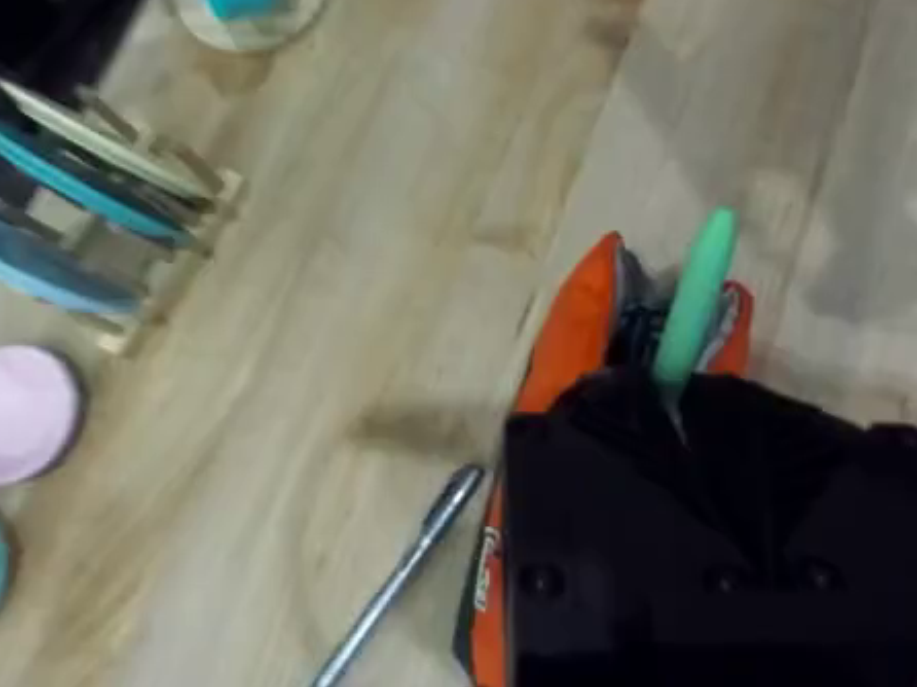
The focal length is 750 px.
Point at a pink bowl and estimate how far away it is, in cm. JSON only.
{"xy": [11, 404], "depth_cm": 42.6}
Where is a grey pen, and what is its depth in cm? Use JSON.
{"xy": [463, 484], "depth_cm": 40.0}
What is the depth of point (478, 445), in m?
0.414
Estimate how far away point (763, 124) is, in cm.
45.0
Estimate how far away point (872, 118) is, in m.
0.447
